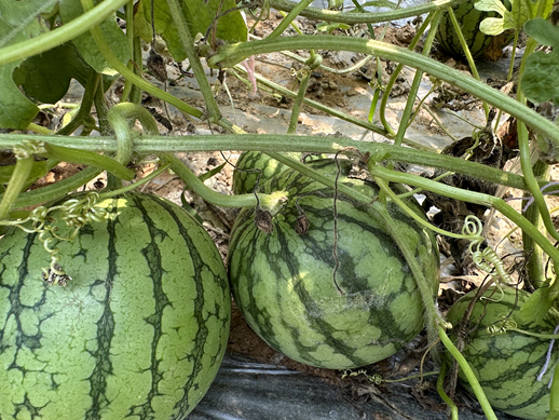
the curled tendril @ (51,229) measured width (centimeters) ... 4
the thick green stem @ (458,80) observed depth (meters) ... 0.44
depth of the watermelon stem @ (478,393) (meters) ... 0.51
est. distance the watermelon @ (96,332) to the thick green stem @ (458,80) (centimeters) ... 36
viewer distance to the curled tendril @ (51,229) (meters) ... 0.47
